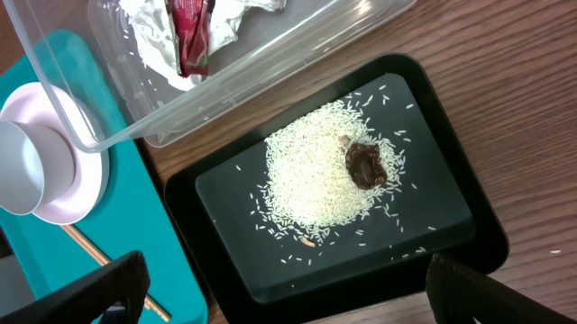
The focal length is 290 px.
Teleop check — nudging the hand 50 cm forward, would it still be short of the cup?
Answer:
No
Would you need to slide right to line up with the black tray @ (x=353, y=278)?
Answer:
Yes
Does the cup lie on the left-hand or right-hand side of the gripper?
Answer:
Left!
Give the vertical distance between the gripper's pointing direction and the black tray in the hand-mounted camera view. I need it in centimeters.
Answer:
That's 16.2 cm down, gripper frame.
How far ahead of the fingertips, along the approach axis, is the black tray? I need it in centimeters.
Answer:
15.0 cm.
